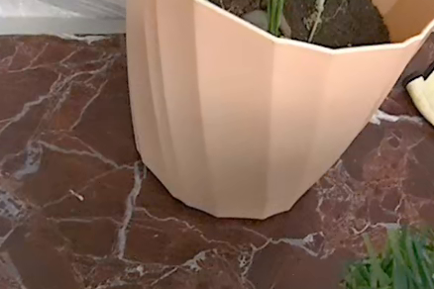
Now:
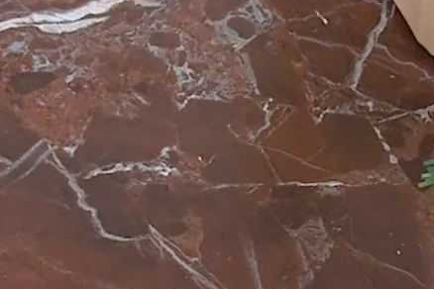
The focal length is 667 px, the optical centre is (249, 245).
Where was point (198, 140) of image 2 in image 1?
out of view
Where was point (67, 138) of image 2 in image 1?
out of view
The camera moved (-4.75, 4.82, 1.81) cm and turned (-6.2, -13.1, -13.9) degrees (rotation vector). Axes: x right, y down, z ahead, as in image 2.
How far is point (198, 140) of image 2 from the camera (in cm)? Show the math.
In image 1: out of view, so can't triangulate
Depth ≈ 41.5 cm
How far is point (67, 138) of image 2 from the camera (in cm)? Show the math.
In image 1: out of view, so can't triangulate
Depth ≈ 39.9 cm
